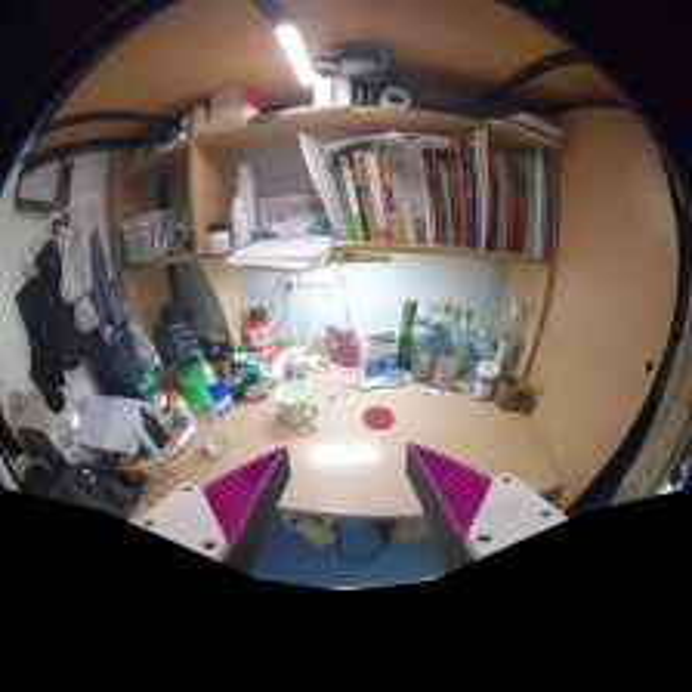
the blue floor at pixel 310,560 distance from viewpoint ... 93.6 centimeters
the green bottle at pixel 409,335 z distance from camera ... 90.4 centimeters
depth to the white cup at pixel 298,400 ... 73.9 centimeters
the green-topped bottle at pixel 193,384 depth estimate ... 53.1 centimeters
